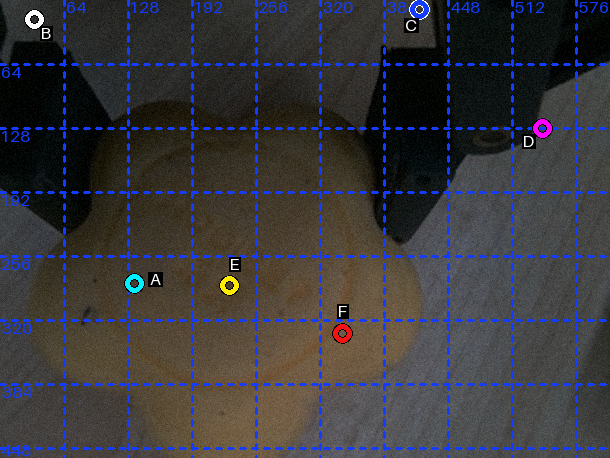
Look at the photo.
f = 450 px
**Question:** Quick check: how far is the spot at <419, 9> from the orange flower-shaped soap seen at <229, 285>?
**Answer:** 10.2 centimeters

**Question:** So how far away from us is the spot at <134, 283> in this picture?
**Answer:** 6.1 centimeters

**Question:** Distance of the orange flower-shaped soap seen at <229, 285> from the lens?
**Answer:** 6.2 centimeters

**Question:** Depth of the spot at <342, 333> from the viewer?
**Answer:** 6.3 centimeters

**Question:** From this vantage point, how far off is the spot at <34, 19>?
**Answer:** 11.3 centimeters

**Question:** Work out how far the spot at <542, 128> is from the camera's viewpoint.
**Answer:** 12.0 centimeters

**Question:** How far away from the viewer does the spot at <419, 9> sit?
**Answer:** 12.5 centimeters

